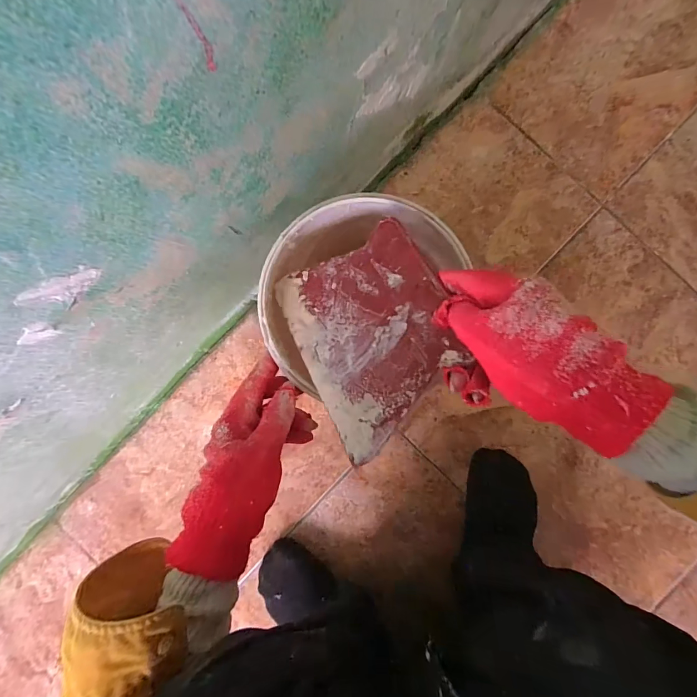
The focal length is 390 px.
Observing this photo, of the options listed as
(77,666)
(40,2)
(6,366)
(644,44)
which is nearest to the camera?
(40,2)

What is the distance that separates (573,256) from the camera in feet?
1.599

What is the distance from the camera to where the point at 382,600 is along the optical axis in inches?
19.87

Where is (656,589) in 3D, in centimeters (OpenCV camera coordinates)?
(39.9, 31.1, 48.5)

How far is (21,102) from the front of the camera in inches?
6.02

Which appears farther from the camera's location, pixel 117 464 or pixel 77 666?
pixel 117 464

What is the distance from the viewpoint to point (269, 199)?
34.0 centimetres

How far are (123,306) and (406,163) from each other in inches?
15.35

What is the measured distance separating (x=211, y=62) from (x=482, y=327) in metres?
0.202

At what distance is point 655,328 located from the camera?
18.77 inches

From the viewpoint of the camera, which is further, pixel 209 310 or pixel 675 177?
pixel 675 177

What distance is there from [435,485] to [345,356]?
29.3 centimetres

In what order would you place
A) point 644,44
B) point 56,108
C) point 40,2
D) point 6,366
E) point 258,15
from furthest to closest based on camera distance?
point 644,44 > point 6,366 > point 258,15 > point 56,108 > point 40,2

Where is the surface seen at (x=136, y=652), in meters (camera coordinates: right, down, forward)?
(-0.120, 0.174, 0.236)

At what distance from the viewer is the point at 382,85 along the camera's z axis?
0.331 m

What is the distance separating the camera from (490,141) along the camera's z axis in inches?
19.63

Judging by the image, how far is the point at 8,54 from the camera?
139 mm

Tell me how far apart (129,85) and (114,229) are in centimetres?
8.6

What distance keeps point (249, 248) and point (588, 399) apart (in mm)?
318

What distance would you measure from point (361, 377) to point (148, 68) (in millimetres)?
212

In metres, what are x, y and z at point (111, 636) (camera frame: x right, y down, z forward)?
(-0.132, 0.161, 0.231)

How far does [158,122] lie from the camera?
20.1cm

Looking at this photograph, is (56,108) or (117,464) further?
(117,464)
